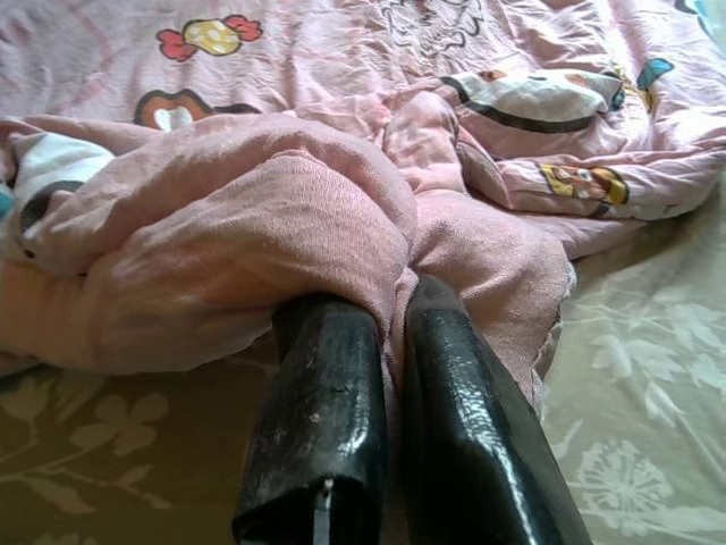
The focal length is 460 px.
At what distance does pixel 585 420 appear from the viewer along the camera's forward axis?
324mm

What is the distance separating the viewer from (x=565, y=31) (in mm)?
552

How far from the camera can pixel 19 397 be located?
0.973 ft

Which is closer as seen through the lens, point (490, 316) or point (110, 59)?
point (490, 316)

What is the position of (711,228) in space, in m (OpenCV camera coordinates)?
(0.339, -0.038, 0.432)

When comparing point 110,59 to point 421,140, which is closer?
point 421,140

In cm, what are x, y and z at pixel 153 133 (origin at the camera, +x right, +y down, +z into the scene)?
(-16.6, -10.8, 36.5)

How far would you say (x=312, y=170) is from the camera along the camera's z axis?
88mm

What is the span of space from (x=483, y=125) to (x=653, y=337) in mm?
230

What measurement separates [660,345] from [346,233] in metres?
0.381

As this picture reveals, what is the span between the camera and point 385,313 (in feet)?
0.233

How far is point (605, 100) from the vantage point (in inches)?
17.62

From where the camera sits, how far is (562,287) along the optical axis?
0.418 feet

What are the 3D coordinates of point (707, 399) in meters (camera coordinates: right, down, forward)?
(0.262, 0.099, 0.339)

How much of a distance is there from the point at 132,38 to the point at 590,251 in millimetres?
507

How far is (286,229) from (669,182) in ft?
1.406

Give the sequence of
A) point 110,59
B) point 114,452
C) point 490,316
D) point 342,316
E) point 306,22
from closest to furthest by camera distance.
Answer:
point 342,316, point 490,316, point 114,452, point 110,59, point 306,22

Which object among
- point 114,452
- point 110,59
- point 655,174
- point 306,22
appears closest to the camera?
point 114,452

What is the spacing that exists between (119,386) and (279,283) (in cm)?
29.1

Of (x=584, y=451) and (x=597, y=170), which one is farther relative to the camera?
(x=597, y=170)

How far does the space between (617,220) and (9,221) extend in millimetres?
464

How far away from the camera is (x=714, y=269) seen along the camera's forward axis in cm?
40.8

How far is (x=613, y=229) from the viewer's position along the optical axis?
39.0 cm
